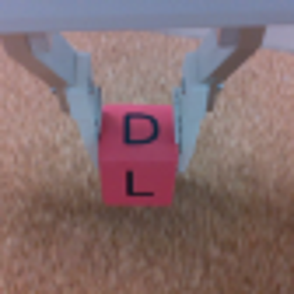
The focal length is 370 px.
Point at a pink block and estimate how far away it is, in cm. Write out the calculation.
Position in the image: (138, 148)
Opposite edges: (99, 155), (176, 155)
Apparent size = 176 - 99 = 77 px
Actual size: about 3.6 cm
Distance from the camera = focal length * actual size / apparent size = 370 * 3.6 / 77 = 17.3 cm
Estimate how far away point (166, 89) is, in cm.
26.1
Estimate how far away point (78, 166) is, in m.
0.21
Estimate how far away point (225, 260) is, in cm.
18.0
